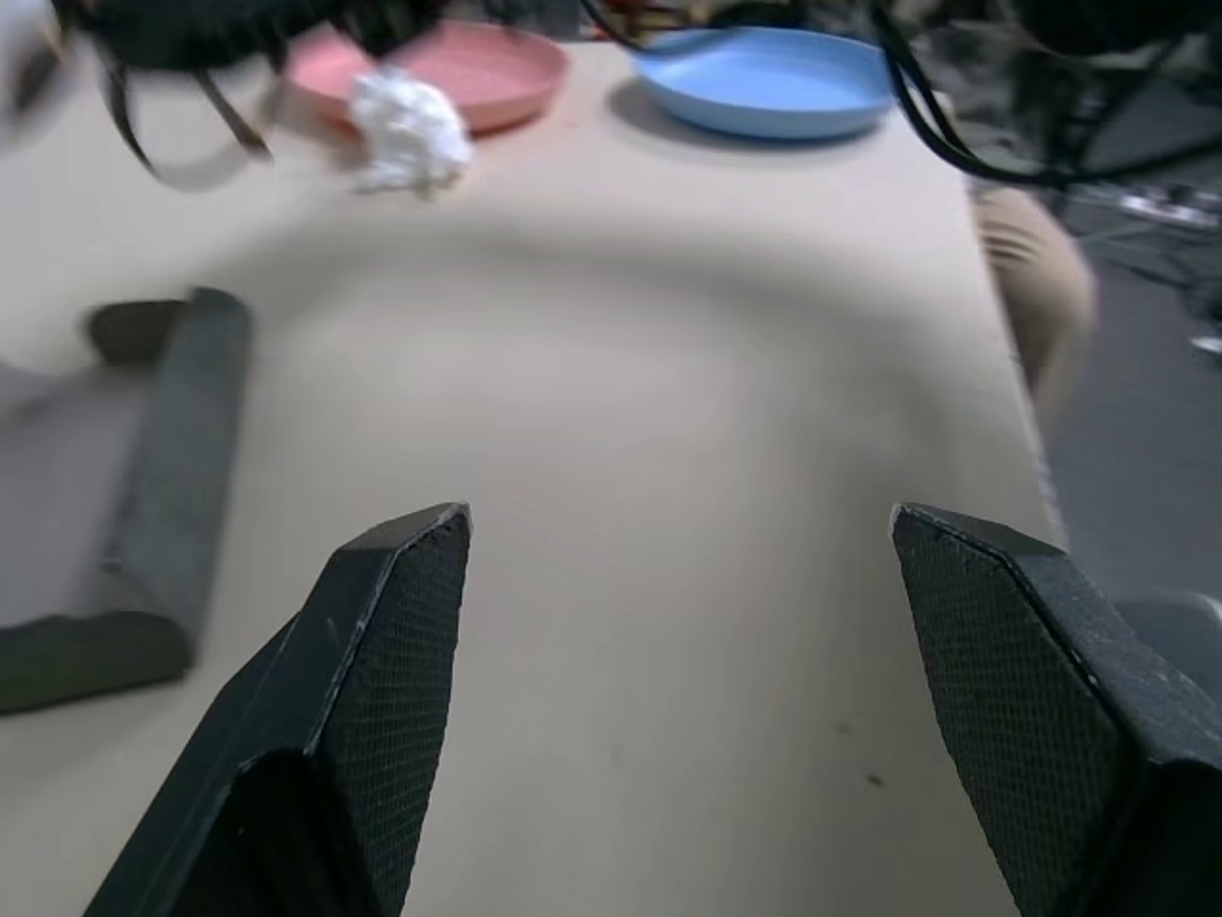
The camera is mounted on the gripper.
<question>Would a 1.4 inches slot accommodate the crumpled white tissue widthwise? Format: JSON</question>
<answer>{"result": false}</answer>
